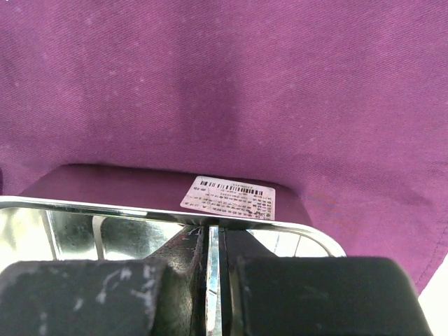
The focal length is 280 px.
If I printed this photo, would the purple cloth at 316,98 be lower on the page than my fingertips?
no

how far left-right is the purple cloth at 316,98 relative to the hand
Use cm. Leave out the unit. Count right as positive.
4.5

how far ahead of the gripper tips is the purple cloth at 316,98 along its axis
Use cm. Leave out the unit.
2.2

